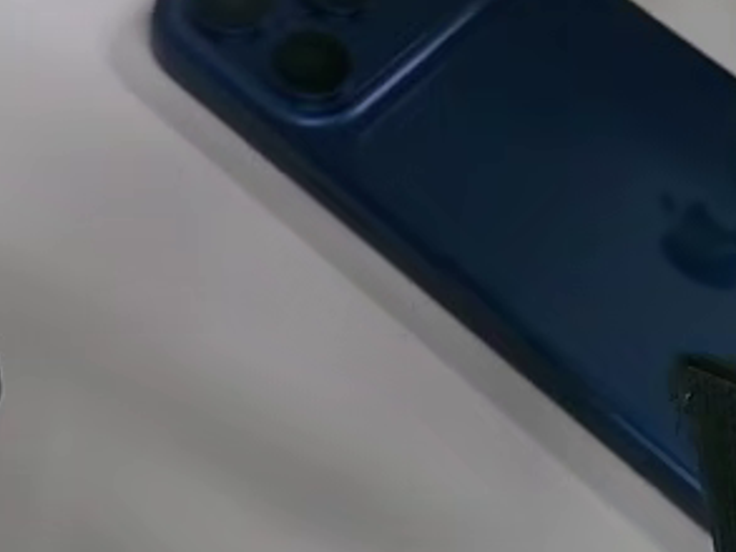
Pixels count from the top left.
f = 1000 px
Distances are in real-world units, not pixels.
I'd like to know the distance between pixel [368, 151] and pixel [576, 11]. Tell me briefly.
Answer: The 3D distance between pixel [368, 151] and pixel [576, 11] comes to 5.6 centimeters.
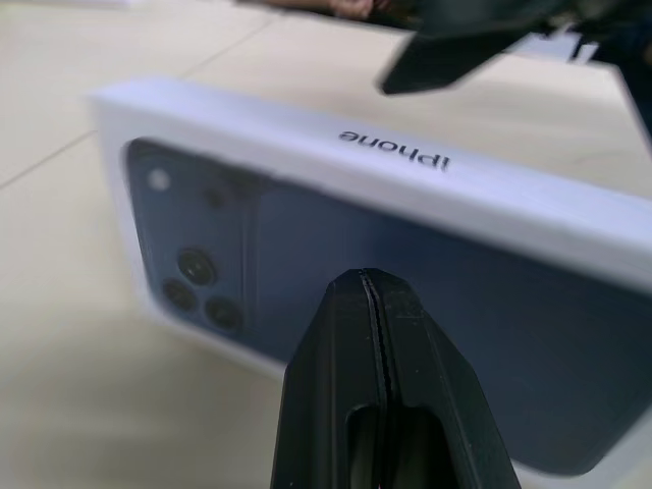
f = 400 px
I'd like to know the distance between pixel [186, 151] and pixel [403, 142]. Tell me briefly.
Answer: The 3D distance between pixel [186, 151] and pixel [403, 142] comes to 5.6 centimeters.
